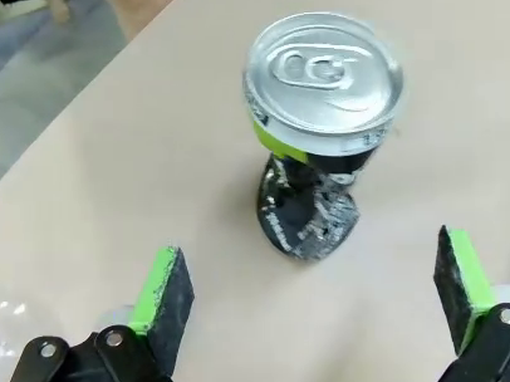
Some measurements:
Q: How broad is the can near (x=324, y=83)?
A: around 42 millimetres
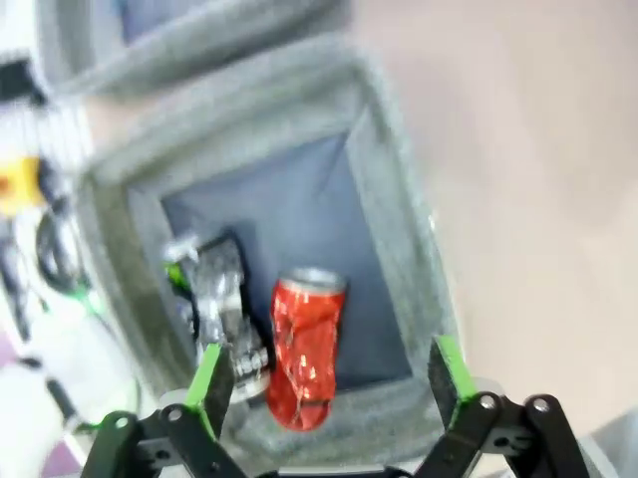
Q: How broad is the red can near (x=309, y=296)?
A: around 47 millimetres
